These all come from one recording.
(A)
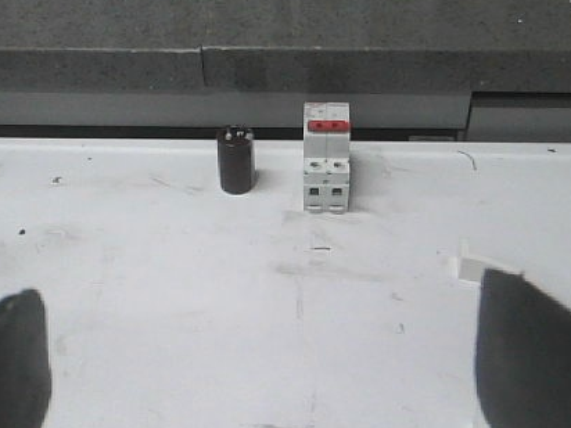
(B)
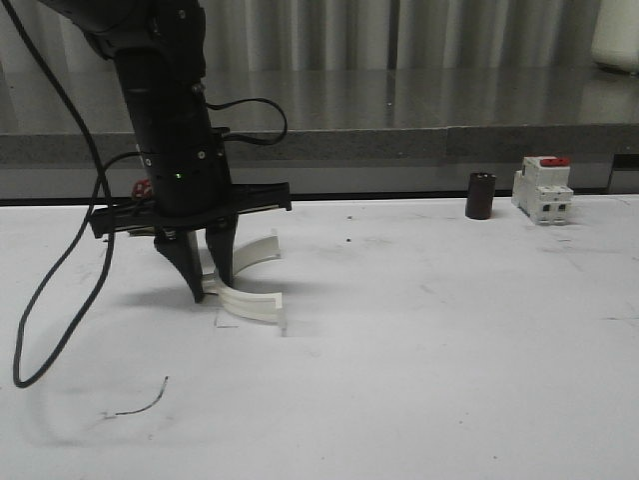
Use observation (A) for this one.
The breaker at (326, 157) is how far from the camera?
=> 53.1 cm
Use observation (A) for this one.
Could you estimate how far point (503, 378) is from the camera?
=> 11.0 cm
